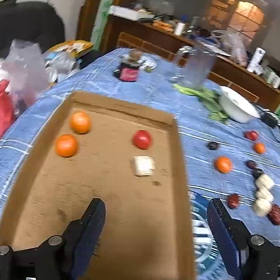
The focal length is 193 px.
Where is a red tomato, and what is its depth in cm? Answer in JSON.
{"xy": [142, 139], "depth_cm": 31.0}
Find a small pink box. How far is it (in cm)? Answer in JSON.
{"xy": [128, 73], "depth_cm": 47.4}
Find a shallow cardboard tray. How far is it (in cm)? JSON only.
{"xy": [183, 178], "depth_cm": 27.2}
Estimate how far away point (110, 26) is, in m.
1.112
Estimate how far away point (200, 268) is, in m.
0.209
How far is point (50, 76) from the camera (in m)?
0.798
